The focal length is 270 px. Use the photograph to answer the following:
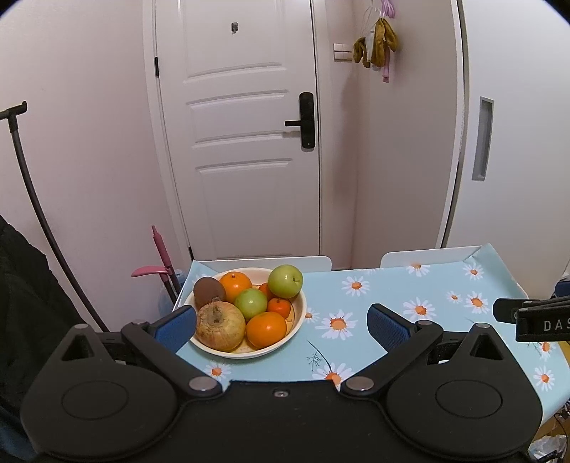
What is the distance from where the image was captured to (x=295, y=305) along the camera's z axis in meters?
0.43

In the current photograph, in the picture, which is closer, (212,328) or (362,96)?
(212,328)

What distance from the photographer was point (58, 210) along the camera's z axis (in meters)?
0.57

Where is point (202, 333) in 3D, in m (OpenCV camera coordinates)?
(-0.109, 0.117, 0.339)

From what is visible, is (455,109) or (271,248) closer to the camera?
(455,109)

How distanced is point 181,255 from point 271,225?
1.909 feet

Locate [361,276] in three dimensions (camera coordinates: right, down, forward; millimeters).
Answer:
(156, 58, 505)

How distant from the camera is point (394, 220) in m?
0.86

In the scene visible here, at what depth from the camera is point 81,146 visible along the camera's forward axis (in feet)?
2.10

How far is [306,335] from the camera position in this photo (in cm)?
39.7

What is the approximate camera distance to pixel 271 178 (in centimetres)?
130.7

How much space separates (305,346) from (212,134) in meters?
1.13

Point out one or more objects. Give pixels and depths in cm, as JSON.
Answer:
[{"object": "cream bowl", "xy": [298, 322], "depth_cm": 37.4}, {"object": "yellowish russet apple", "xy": [221, 326], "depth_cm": 33.9}, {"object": "brown kiwi", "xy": [209, 292], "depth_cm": 39.2}]

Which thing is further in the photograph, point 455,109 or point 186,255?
point 186,255

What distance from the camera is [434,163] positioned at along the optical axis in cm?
54.6

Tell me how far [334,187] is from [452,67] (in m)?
0.96

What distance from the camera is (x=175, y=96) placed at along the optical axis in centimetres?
107.2

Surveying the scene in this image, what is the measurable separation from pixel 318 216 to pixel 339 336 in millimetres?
1079
